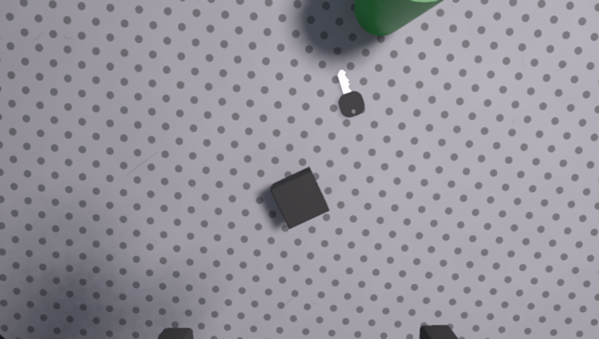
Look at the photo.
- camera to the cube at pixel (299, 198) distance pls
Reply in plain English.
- It's about 28.9 centimetres away.
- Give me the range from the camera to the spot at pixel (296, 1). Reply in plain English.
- It's 30.9 centimetres away.
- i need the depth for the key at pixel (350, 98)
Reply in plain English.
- About 31.5 centimetres from the camera.
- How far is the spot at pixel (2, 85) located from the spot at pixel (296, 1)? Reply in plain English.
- I'd say 27.5 centimetres.
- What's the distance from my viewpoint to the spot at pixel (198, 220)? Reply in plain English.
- Roughly 32.9 centimetres.
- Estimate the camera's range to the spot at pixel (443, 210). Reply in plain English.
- Roughly 32.9 centimetres from the viewpoint.
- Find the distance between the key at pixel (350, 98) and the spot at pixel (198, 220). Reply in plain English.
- Close to 17.9 centimetres.
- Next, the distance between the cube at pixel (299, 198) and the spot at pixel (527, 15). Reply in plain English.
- It's about 25.8 centimetres.
